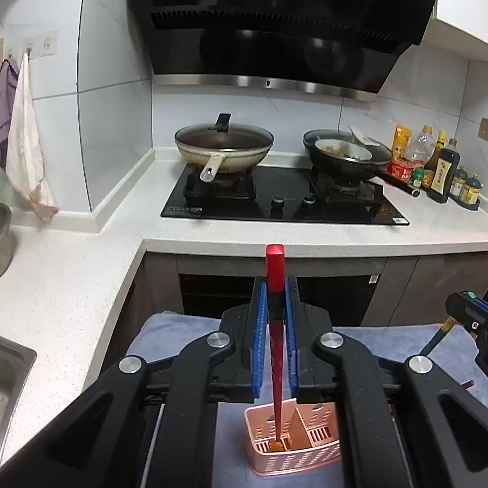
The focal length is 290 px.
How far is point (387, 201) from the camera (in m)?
0.996
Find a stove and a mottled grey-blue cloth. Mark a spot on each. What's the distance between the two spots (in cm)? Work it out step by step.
Stove: at (260, 193), depth: about 95.2 cm
Mottled grey-blue cloth: at (392, 345), depth: about 49.8 cm
Difference in the image plane: about 43.2 cm
Depth difference = 95.2 - 49.8 = 45.4 cm
Distance = sqrt(difference in the image plane^2 + depth difference^2) = sqrt(43.2^2 + 45.4^2) = 62.7 cm
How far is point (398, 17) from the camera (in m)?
0.674
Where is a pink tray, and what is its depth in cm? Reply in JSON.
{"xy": [304, 419], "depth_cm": 29.7}
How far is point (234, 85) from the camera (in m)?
1.023
